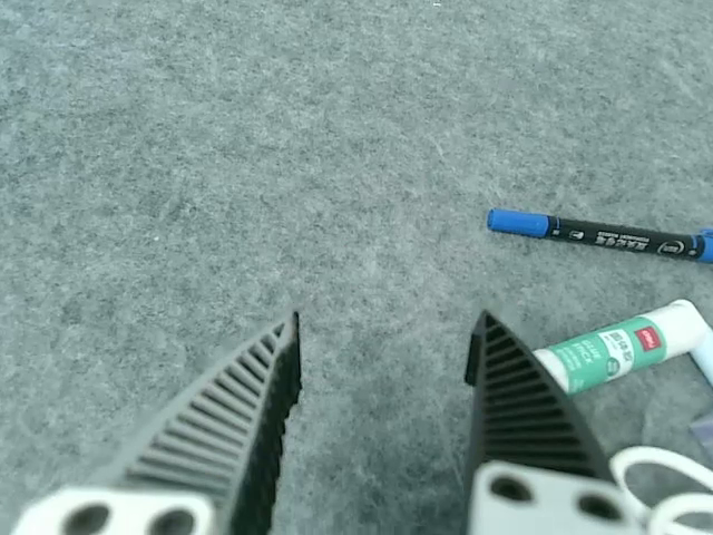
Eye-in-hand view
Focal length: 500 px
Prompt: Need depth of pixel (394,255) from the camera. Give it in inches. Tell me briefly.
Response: Pixel (394,255) sits 8.1 inches from the camera.

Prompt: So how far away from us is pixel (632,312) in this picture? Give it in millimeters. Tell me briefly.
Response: The distance between the lens and pixel (632,312) is 207 millimeters.

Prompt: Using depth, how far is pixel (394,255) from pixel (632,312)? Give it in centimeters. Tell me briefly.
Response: The direct distance between pixel (394,255) and pixel (632,312) works out to 10.0 centimeters.

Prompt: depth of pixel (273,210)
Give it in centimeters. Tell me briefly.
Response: Pixel (273,210) appears at a camera distance of 21.1 centimeters.

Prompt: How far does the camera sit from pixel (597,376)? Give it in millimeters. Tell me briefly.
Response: The distance from the camera to pixel (597,376) is 184 millimeters.

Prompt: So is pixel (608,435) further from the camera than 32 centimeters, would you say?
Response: No

